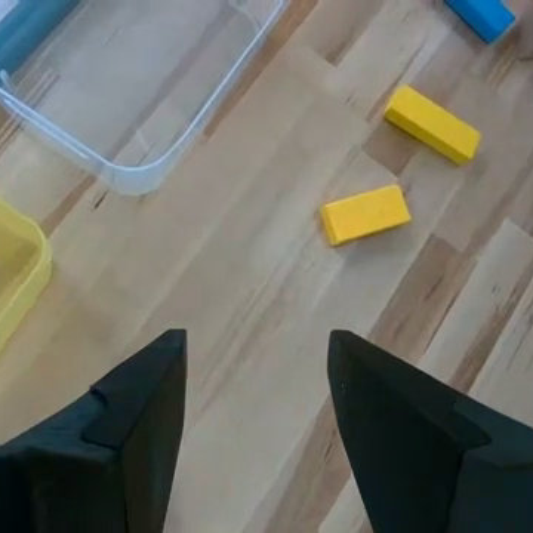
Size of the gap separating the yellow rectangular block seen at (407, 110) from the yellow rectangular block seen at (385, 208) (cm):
4.6
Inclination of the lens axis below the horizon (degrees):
74
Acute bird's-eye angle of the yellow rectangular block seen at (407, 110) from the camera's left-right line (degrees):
30
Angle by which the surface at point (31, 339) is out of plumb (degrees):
90
